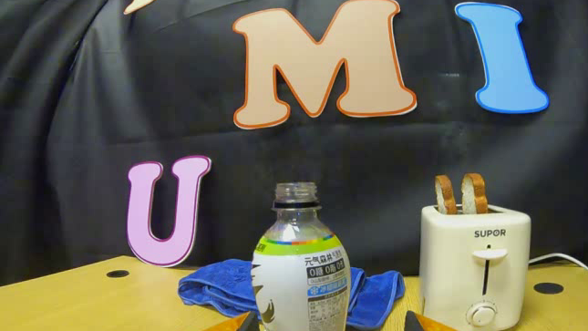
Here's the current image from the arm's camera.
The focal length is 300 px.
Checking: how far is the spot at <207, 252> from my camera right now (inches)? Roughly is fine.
28 in.
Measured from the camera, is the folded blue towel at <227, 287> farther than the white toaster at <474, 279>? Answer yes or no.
Yes.
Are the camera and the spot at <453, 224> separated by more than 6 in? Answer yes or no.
Yes.
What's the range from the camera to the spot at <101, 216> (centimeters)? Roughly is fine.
79 cm.
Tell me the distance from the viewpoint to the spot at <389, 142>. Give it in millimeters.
598 mm.
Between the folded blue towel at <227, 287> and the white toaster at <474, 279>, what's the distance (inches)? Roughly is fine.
15 in.
